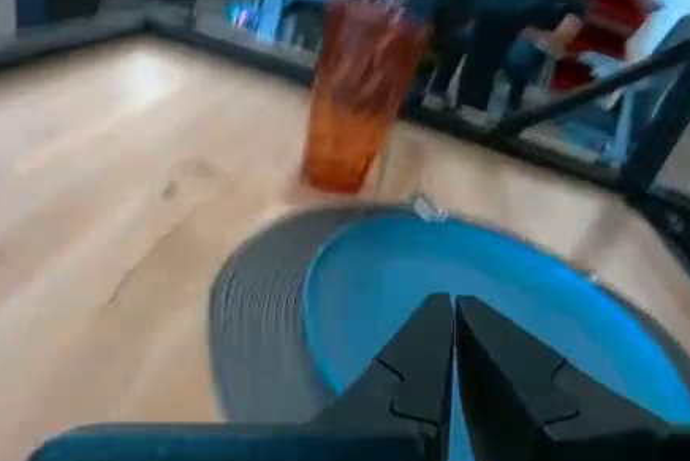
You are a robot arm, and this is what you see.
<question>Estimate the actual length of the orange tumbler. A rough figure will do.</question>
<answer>~17 cm</answer>
